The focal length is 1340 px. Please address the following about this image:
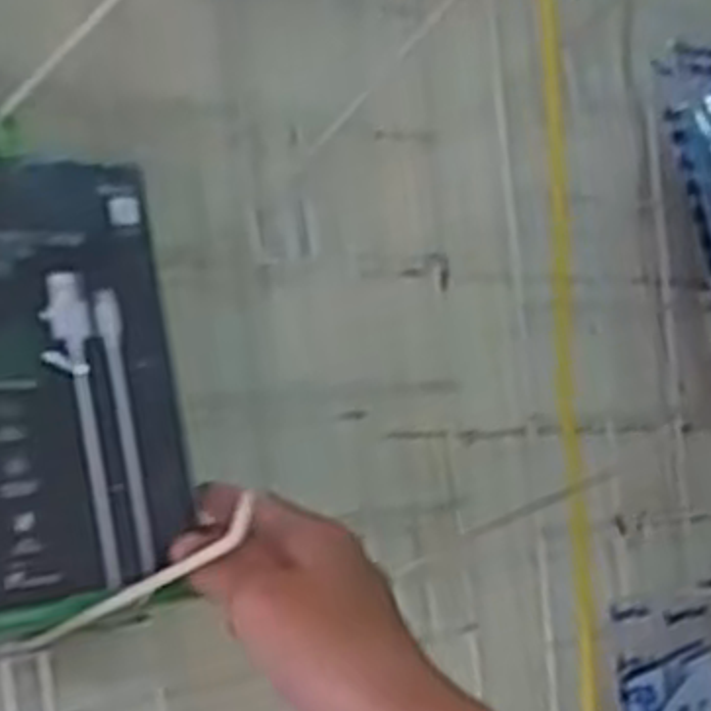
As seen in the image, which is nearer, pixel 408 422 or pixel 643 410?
pixel 408 422

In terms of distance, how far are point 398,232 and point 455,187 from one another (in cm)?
4.1

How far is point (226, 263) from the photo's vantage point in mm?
589

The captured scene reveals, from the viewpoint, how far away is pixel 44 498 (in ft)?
1.47

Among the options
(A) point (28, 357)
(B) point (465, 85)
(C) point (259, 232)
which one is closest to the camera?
(A) point (28, 357)

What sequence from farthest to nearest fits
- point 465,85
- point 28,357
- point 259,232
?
point 465,85 > point 259,232 > point 28,357

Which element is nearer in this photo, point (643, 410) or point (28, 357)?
point (28, 357)

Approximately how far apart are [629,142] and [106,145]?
0.991 ft

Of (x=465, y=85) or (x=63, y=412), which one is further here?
(x=465, y=85)

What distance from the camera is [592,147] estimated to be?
0.70 meters

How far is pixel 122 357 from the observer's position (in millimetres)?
478

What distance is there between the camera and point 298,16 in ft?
2.06

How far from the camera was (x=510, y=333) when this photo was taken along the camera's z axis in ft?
2.19

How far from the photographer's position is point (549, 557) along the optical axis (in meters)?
0.66

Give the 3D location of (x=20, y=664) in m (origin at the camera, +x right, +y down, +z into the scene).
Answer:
(-0.120, 0.112, 0.494)

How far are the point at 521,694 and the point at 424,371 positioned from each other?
0.17m

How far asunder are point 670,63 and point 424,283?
0.20 metres

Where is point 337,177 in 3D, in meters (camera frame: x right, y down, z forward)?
(-0.007, -0.080, 0.623)

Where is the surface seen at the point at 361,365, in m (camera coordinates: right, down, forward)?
(0.003, 0.005, 0.625)

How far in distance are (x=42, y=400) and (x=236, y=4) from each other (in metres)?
0.23

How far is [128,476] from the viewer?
0.47 meters

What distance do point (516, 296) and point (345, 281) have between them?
9.9 centimetres

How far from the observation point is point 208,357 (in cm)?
58.2
